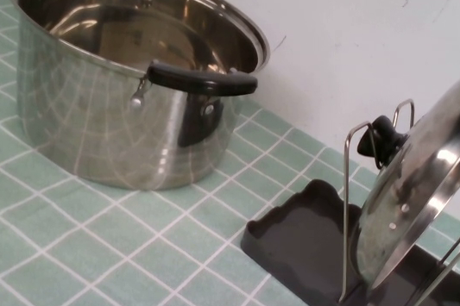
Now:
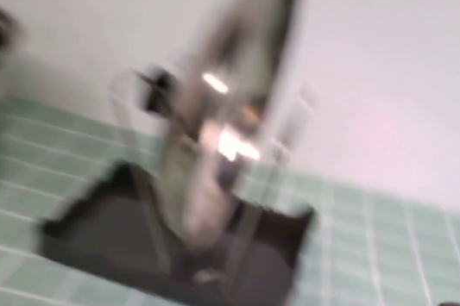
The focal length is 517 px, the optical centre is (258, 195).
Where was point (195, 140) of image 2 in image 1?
[405, 200]
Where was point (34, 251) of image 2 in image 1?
[234, 241]
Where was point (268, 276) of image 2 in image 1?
out of view
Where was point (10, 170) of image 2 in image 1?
[229, 163]
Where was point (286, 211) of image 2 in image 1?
out of view
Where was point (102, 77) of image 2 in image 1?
[322, 97]
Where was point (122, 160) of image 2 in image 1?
[319, 178]
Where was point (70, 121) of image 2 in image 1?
[283, 129]
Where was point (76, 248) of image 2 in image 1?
[267, 250]
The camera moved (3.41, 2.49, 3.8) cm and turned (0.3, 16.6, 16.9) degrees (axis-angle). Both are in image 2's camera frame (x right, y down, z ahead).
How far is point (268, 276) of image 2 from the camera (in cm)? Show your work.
In image 1: out of view, so can't triangulate
Estimated depth ≈ 43.8 cm
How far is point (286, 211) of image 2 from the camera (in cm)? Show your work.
In image 1: out of view, so can't triangulate
Estimated depth ≈ 52.3 cm
